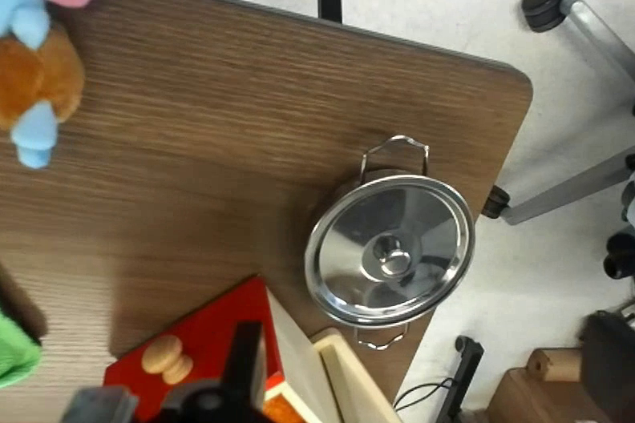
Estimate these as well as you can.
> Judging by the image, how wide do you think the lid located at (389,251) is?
10.5 centimeters
